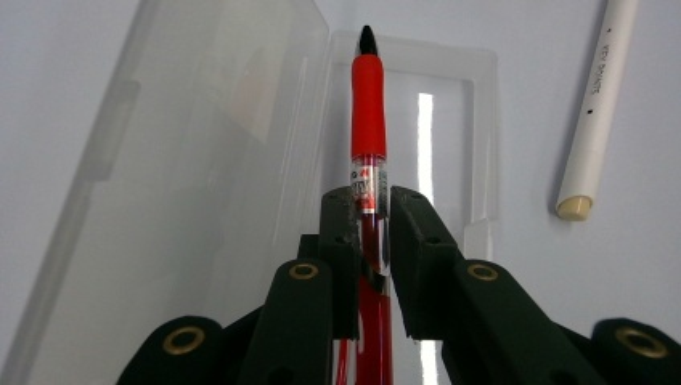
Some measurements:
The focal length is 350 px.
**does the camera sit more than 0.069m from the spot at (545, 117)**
yes

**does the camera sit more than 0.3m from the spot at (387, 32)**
no

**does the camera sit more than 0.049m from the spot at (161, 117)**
yes

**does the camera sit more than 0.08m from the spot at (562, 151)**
yes

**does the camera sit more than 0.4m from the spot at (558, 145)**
no

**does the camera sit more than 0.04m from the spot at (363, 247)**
yes

